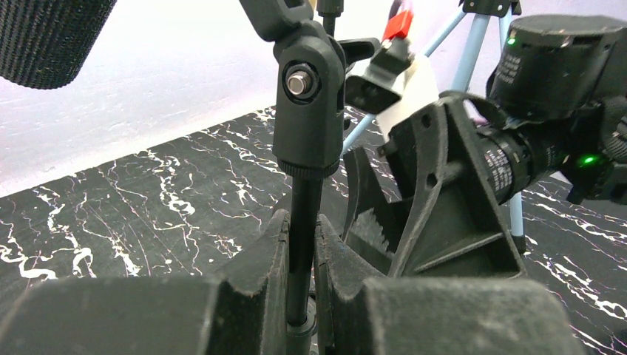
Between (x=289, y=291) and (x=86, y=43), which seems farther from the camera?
(x=289, y=291)

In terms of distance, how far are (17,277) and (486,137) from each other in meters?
0.469

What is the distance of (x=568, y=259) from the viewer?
429 millimetres

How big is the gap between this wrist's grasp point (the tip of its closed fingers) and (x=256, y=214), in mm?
312

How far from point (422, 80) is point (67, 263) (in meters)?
0.412

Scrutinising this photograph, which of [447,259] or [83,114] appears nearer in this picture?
[447,259]

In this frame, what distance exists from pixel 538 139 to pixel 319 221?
186 mm

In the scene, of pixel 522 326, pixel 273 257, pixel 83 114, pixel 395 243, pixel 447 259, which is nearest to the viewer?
pixel 522 326

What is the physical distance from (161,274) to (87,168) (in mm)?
266

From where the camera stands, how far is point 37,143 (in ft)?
1.515

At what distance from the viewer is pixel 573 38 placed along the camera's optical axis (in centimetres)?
17.6

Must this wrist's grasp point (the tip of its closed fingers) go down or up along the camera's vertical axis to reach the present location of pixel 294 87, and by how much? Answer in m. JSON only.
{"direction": "up", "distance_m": 0.043}

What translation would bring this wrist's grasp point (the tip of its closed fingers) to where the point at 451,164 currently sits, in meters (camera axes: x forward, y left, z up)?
(0.017, -0.078, 0.026)

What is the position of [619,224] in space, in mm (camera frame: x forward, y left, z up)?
(497, -490, -69)

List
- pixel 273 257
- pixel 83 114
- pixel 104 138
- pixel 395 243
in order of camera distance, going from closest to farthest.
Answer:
1. pixel 273 257
2. pixel 395 243
3. pixel 83 114
4. pixel 104 138

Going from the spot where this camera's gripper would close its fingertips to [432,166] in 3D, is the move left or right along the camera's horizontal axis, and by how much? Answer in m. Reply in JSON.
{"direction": "right", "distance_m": 0.067}

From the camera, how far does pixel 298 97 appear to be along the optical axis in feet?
0.293

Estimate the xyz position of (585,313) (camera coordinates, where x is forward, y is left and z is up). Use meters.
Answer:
(0.362, -0.318, -0.152)

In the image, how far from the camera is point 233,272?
7.7cm

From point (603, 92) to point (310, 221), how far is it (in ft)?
0.716

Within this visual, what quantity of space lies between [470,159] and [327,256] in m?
0.110

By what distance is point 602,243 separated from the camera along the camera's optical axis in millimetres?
458

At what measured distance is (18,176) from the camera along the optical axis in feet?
1.509

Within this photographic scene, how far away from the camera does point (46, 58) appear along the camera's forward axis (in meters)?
0.090

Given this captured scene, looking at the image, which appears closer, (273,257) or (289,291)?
(273,257)

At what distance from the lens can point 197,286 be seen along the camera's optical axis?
1.31 inches

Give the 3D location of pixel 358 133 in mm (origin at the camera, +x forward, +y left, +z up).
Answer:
(503, -79, 74)
